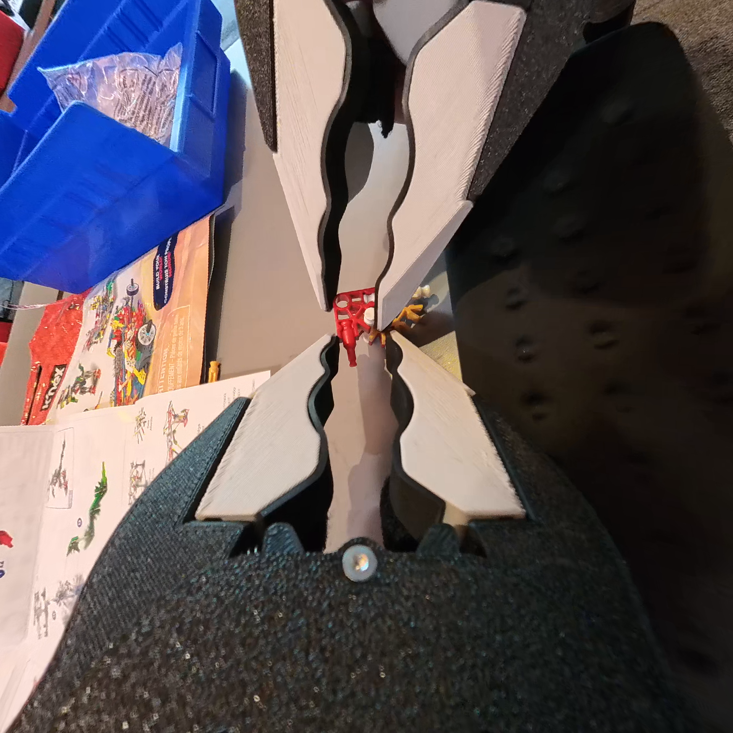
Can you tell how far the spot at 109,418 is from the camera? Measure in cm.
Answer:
24.7
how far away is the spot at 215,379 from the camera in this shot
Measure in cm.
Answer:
22.2
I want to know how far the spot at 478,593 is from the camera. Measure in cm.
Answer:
4.7
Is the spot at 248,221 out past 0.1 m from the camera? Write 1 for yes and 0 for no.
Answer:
1
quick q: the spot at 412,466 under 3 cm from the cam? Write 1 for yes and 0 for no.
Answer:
0
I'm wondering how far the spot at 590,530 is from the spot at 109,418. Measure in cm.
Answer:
31.2
